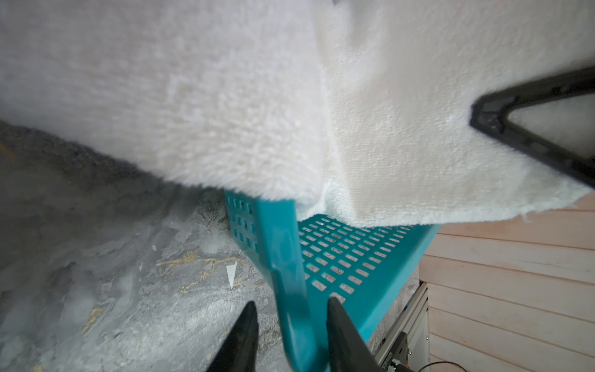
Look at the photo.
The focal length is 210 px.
Estimate the left/right move needed to align the gripper with the teal basket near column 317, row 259. In cm, please. Answer in a sentence. The TCP must translate sideways to align with the teal basket, by 1.9 centimeters to the right.
Give me the side offset to the white terry towel near column 211, row 92, measured from the fingertips. In cm, please. Answer in a sentence. The sideways correction needed to align the end effector with the white terry towel near column 211, row 92 is 1.9 centimeters to the left.
Robot self-check: advance 7.6 centimeters in gripper direction; still short of the teal basket? no
Report the white terry towel near column 211, row 92's offset above or below the gripper's aim line in the gripper frame. In cm, please. Answer in a sentence. The up/down offset of the white terry towel near column 211, row 92 from the tool axis, in the end effector's frame, is 8.5 centimeters up.
